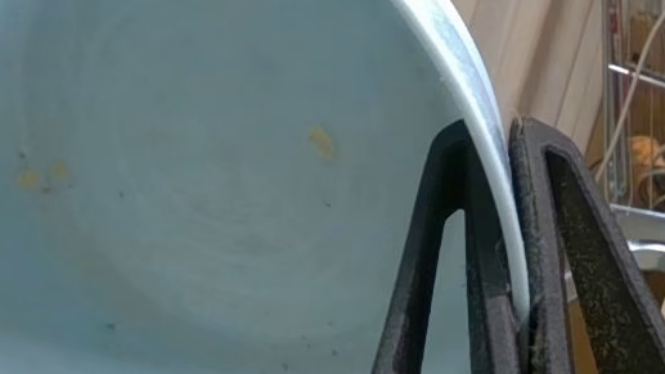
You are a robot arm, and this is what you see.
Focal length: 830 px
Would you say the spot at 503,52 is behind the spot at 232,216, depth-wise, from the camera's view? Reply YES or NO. YES
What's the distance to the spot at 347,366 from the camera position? approximately 19 centimetres
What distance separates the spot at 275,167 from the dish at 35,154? approximately 5 centimetres
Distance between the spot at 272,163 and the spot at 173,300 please approximately 4 centimetres
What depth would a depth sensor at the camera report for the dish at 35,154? approximately 19 centimetres
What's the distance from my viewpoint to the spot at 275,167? approximately 19 centimetres
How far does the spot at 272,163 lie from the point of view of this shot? approximately 19 centimetres
